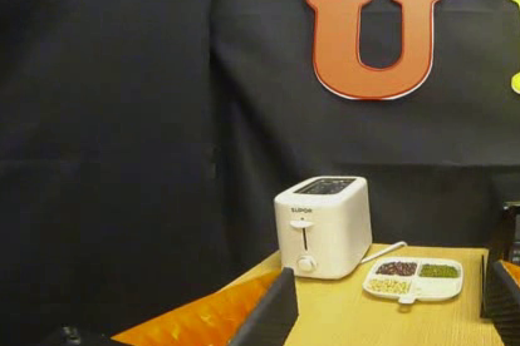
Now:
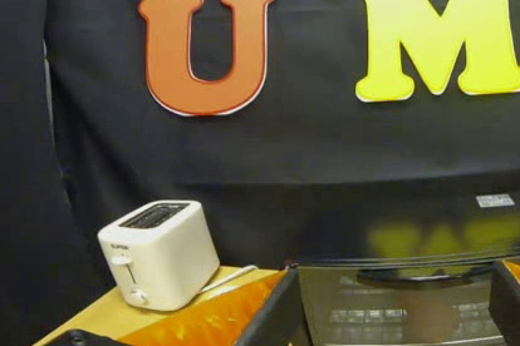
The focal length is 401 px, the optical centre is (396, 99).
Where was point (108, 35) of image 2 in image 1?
[273, 21]
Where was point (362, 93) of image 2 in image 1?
[517, 86]
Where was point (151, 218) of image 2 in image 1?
[320, 189]
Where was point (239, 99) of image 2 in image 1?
[405, 86]
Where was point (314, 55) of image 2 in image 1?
[473, 51]
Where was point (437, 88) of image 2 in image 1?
out of view
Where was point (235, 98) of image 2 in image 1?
[402, 85]
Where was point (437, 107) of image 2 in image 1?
out of view
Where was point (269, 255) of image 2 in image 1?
[417, 231]
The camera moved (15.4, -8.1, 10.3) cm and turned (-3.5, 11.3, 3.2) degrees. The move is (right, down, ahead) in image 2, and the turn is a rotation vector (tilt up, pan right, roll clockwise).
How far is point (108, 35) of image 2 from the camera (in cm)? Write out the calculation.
Match in image 1: (273, 21)
Lens distortion: too large to triangulate
Estimated depth ~ 68.6 cm
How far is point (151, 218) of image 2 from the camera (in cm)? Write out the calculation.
Match in image 1: (320, 189)
Lens distortion: too large to triangulate
Estimated depth ~ 54.8 cm
